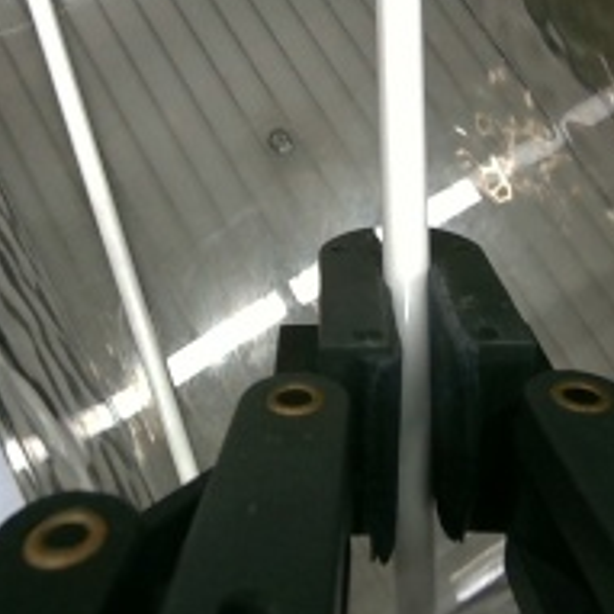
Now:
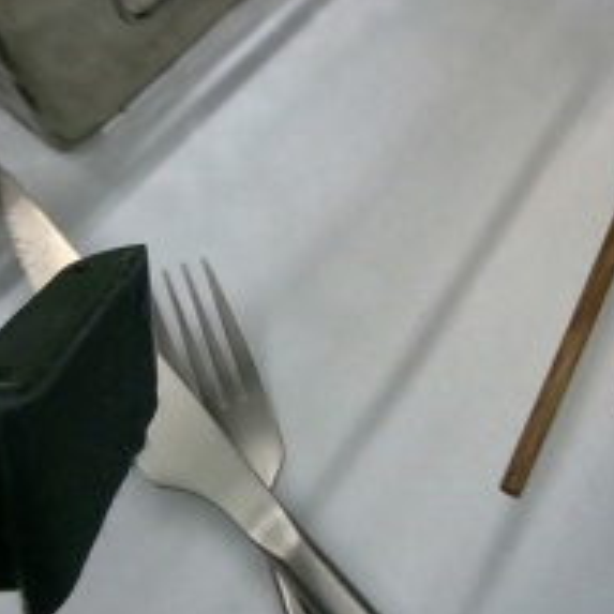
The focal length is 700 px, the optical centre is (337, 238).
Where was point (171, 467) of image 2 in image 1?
out of view
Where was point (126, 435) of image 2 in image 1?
on the gripper
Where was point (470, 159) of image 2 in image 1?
out of view
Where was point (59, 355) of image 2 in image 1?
on the gripper
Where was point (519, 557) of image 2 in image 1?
out of view
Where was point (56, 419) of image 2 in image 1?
on the gripper
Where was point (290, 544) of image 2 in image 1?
out of view
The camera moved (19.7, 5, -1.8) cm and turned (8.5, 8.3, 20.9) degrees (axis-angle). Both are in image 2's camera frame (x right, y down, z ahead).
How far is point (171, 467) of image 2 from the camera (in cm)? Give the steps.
Same point in image 1: out of view, so can't triangulate
Estimated depth ≈ 17.2 cm
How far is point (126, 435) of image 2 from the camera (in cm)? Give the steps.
Same point in image 1: it moves with the camera, so can't triangulate
Estimated depth ≈ 8.8 cm
